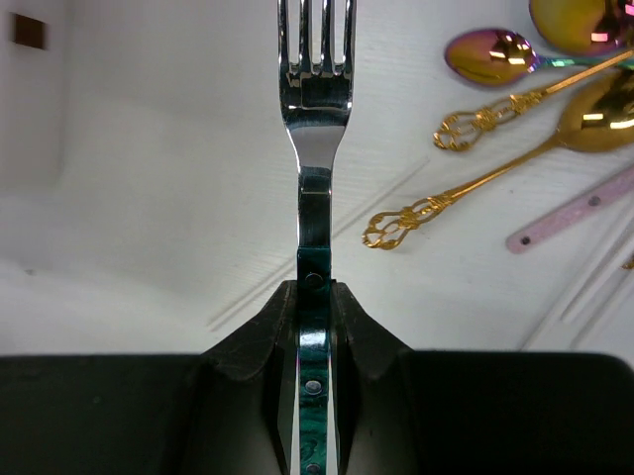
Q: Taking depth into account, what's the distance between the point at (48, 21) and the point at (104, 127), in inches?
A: 3.8 in
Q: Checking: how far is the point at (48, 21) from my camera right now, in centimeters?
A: 32.3 cm
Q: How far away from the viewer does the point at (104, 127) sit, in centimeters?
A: 33.4 cm
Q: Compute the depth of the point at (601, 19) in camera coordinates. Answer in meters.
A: 0.213 m
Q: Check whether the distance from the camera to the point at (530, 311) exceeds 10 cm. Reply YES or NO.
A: YES
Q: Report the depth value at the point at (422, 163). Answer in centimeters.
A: 27.1 cm
